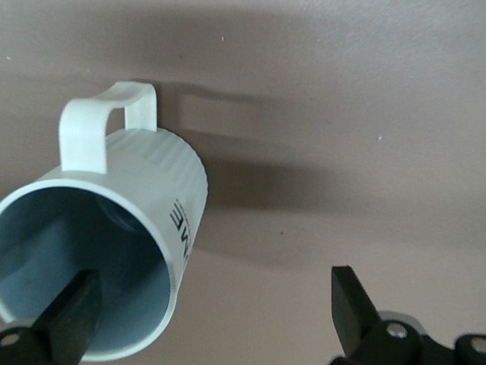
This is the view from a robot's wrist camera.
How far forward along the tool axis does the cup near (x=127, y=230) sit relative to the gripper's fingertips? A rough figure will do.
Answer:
8 cm
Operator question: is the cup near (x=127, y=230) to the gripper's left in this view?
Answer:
yes
